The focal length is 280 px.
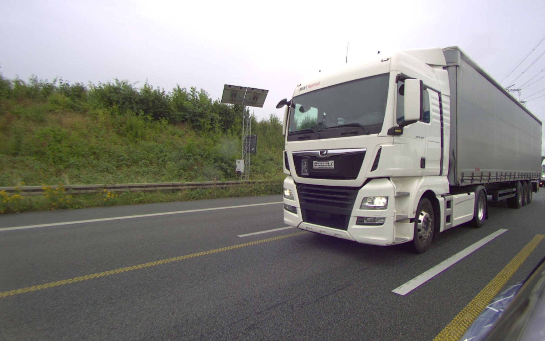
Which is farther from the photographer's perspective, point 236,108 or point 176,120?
point 236,108

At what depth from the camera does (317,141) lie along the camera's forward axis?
531 cm

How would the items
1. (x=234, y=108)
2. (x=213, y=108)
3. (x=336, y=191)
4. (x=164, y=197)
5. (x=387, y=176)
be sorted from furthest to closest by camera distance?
(x=234, y=108)
(x=213, y=108)
(x=164, y=197)
(x=336, y=191)
(x=387, y=176)

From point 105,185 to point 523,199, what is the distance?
16.4 metres

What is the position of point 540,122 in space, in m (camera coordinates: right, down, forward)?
(13.06, -2.08, 13.56)

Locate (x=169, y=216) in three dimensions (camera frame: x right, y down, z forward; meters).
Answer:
(-2.94, 1.42, 8.36)

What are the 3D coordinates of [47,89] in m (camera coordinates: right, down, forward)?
(-14.24, -4.79, 18.13)

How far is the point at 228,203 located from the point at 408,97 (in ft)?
27.6

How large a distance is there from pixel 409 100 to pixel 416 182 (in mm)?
1433

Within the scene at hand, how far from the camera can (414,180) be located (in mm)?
4943

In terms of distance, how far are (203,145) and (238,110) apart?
7.49 m

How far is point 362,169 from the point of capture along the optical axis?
15.1 ft

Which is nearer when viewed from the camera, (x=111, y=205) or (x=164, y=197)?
(x=111, y=205)

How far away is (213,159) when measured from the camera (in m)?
19.2

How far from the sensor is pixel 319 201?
5.26 metres

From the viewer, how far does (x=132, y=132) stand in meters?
18.3

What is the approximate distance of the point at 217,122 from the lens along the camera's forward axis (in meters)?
21.9

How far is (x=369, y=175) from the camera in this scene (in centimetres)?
449

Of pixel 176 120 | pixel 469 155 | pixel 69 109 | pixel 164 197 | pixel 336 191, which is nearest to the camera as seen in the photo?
pixel 336 191

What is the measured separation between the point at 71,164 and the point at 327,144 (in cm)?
1382

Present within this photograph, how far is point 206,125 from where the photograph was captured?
22149mm

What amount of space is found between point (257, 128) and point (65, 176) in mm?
17347

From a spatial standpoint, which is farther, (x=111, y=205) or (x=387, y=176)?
(x=111, y=205)
